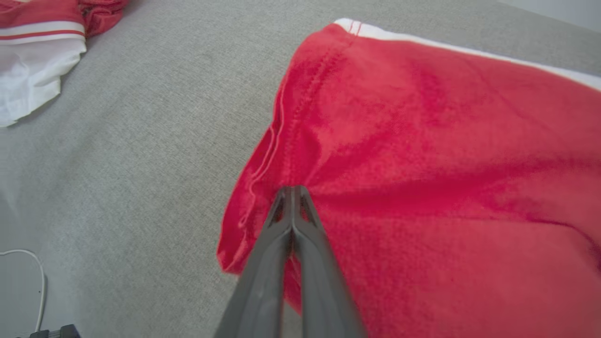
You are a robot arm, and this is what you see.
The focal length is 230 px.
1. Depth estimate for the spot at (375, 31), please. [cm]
12.8 cm.
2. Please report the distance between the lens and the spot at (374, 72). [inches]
4.6 in.
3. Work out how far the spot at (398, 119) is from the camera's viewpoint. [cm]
11.5 cm.
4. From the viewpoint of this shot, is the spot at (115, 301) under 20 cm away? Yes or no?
Yes.
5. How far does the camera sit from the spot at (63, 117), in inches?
8.3 in.
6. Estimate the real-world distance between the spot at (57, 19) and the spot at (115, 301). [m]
0.296 m.
